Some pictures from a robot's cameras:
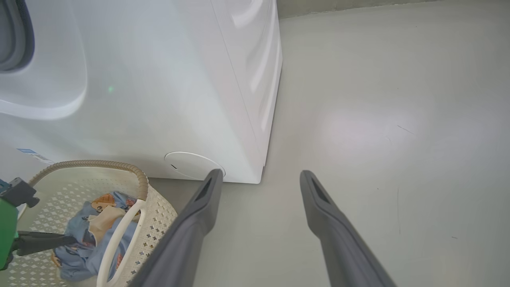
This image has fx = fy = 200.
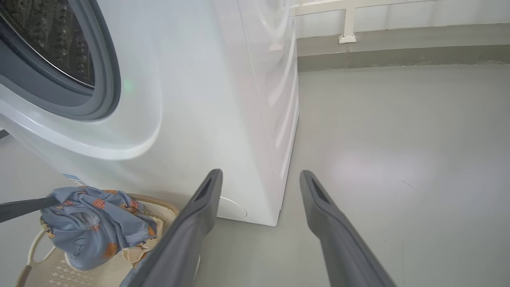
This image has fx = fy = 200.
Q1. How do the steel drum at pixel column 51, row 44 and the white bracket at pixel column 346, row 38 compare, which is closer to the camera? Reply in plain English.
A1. It's the steel drum.

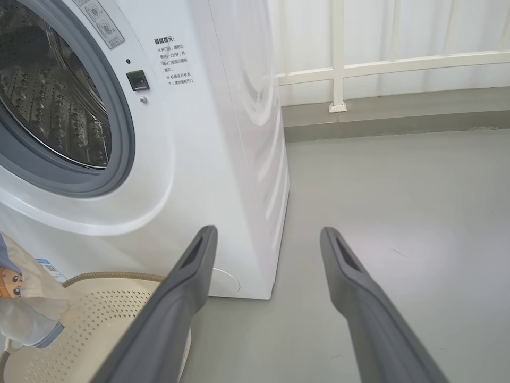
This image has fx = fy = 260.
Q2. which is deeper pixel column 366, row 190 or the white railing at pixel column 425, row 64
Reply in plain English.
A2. That's the white railing at pixel column 425, row 64.

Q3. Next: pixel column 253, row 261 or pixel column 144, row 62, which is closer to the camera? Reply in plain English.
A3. Pixel column 144, row 62 is nearer the lens.

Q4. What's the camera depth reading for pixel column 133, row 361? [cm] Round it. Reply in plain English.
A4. Looks like 6 cm.

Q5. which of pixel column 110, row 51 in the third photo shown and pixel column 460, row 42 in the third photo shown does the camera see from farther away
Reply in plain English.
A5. Pixel column 460, row 42 in the third photo shown is further.

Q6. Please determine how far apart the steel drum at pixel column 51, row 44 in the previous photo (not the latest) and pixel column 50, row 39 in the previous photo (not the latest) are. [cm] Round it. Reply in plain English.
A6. approx 1 cm

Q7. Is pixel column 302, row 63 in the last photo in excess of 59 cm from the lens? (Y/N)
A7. Y

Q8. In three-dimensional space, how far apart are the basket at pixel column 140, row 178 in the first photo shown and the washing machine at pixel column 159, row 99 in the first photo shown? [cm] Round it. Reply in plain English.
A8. ~13 cm

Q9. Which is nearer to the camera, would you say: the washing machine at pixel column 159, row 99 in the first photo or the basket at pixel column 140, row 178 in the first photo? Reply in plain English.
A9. The washing machine is in front.

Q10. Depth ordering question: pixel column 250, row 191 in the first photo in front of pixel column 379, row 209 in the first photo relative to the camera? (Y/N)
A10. N

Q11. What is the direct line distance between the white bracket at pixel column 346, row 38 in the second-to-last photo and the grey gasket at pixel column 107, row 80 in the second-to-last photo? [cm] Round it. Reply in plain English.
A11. About 93 cm, straight-line.

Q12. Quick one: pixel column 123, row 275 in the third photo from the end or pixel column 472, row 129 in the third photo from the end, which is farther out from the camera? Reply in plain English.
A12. Pixel column 472, row 129 in the third photo from the end is further away.

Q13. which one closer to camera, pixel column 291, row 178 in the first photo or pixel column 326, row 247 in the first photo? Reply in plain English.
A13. Should be pixel column 326, row 247 in the first photo.

